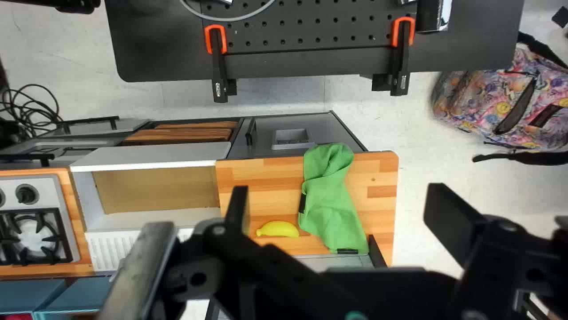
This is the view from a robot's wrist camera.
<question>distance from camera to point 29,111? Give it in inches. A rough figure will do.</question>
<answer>48in</answer>
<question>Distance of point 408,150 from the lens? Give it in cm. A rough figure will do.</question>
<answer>127cm</answer>
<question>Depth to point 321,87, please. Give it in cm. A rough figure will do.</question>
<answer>119cm</answer>
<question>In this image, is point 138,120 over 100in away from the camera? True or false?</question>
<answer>False</answer>
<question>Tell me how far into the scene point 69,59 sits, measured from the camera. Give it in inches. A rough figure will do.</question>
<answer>46in</answer>
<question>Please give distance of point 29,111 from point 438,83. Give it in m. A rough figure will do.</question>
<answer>1.52m</answer>
